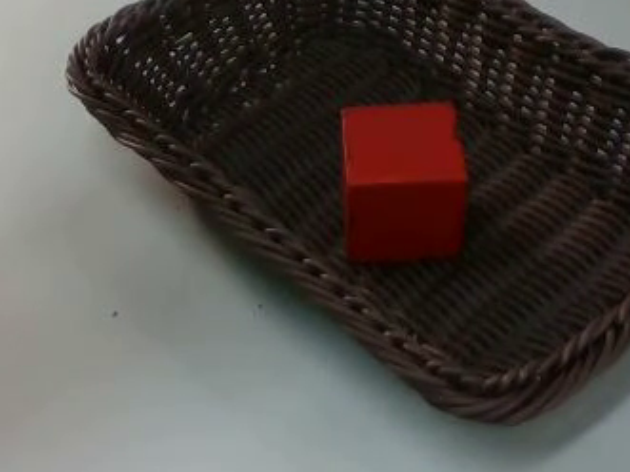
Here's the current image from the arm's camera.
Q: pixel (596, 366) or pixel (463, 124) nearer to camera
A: Pixel (596, 366) is the nearer one.
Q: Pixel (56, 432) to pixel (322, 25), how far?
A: roughly 271mm
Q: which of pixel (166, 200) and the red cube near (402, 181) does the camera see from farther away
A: pixel (166, 200)
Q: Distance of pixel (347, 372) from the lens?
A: 485mm, roughly.
